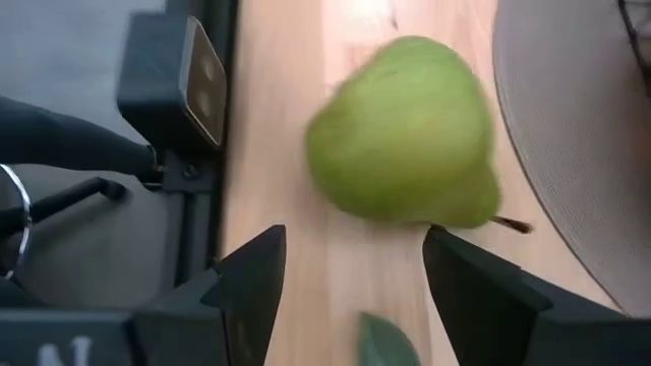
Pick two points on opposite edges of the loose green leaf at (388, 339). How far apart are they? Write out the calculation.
Physical size ≈ 2.2 cm
Opposite edges: (359, 339), (409, 339)
Size in the image = 409 - 359 = 50 px
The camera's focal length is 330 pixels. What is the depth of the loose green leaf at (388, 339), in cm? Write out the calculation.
Distance from the camera = focal length * physical size / size in the image = 330 * 2.2 / 50 = 14.5 cm
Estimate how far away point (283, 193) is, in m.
0.164
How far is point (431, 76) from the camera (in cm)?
11.2
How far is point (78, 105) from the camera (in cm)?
89.7
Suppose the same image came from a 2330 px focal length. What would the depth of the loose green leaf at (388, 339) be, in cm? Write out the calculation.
Distance from the camera = focal length * physical size / size in the image = 2330 * 2.2 / 50 = 102.5 cm
